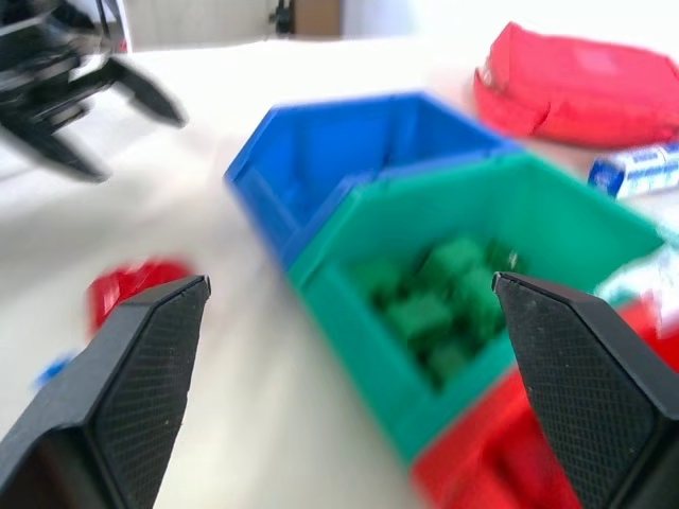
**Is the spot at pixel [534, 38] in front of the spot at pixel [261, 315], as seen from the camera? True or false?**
false

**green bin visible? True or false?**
true

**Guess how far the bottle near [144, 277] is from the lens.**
No bottle in view, so I can't say.

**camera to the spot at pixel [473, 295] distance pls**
229 millimetres

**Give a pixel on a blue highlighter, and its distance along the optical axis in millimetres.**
I don't see any blue highlighter in this image.

